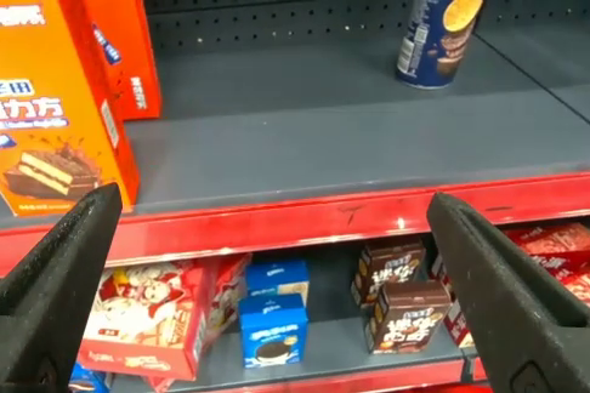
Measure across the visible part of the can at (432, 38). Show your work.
True span ≈ 6.1 cm
Edges: (408, 31), (465, 49)
Span in the image = sqrt((465 - 408)^2 + (49 - 31)^2) = 60 px
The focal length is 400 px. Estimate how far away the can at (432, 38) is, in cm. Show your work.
Depth = focal length * true span / span in the image = 400 * 6.1 / 60 = 40.7 cm
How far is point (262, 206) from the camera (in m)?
0.313
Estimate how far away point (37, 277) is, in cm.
8.6
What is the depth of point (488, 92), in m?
0.414
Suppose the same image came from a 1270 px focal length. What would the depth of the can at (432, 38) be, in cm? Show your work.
Depth = focal length * true span / span in the image = 1270 * 6.1 / 60 = 129.1 cm
